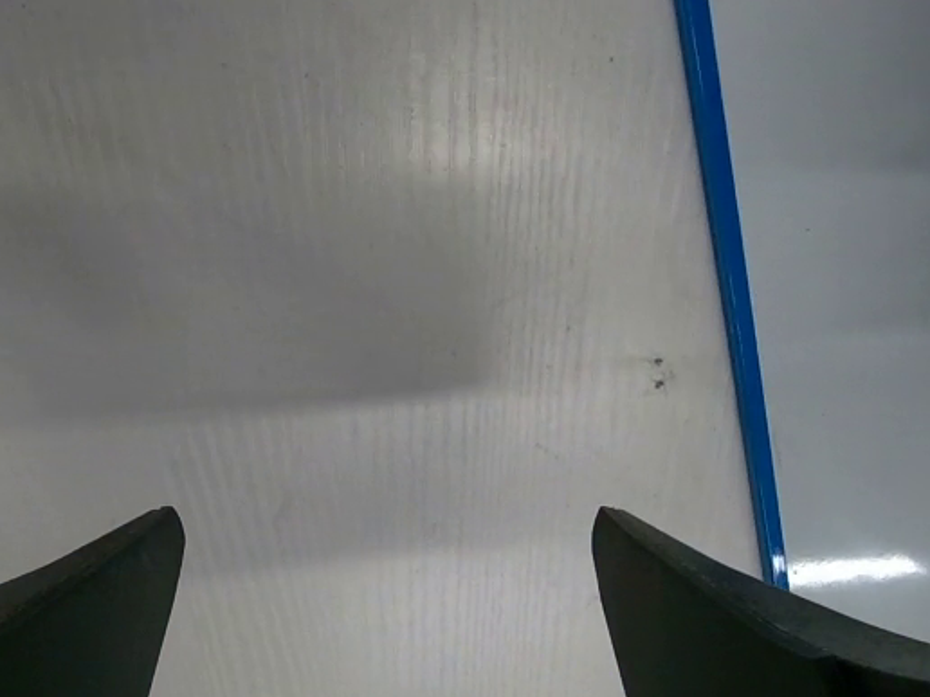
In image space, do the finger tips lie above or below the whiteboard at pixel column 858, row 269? below
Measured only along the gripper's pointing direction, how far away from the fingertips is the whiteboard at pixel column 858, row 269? 0.067 m
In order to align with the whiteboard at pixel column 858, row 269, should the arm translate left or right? right
